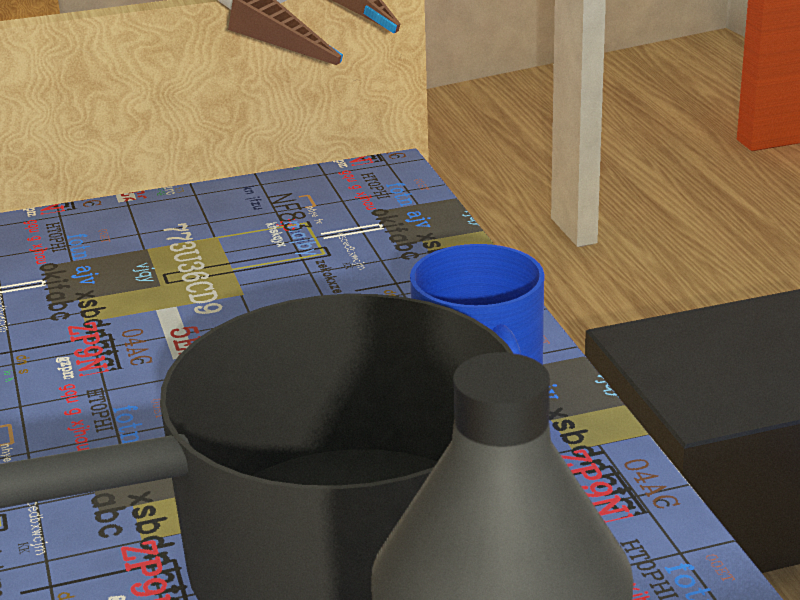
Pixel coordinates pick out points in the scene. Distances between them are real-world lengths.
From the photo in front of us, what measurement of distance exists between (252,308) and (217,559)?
0.36m

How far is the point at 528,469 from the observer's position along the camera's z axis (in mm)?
477

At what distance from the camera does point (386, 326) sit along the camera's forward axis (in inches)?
36.85

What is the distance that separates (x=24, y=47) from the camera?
1.26 metres

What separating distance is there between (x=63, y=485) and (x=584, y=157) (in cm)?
225.8

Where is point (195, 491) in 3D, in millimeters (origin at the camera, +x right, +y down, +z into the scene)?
(-107, 101, 804)

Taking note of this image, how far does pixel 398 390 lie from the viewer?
3.135 feet

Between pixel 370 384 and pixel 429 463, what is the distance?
6.3 centimetres

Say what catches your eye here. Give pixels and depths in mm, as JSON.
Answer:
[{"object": "pot", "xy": [293, 425], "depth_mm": 963}]

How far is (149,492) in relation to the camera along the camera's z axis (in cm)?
95.5

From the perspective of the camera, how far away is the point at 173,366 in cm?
86.5

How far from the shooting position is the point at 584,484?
947mm

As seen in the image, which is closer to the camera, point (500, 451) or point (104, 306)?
point (500, 451)

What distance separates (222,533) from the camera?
2.626 feet

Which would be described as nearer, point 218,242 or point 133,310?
point 133,310

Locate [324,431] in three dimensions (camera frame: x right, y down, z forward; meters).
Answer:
(-0.048, 0.084, 0.973)

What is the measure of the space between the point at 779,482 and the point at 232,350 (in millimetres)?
1325

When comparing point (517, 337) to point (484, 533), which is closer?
point (484, 533)
